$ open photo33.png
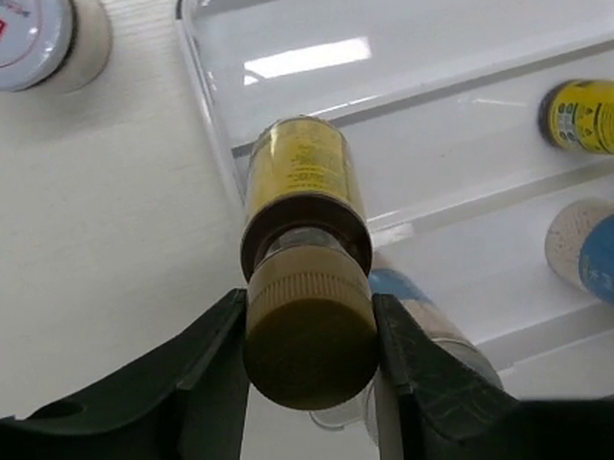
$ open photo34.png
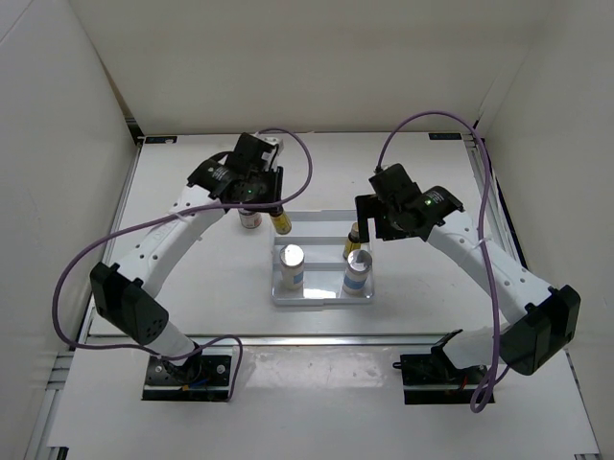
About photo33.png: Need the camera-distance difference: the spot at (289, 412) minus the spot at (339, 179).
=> by 22.6 cm
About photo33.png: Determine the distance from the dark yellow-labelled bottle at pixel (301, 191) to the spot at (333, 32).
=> 21.1 cm
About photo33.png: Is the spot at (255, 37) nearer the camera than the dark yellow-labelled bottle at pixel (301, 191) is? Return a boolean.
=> False
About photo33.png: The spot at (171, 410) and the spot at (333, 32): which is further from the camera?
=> The spot at (333, 32) is deeper.
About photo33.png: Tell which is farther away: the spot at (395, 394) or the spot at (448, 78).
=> The spot at (448, 78) is more distant.
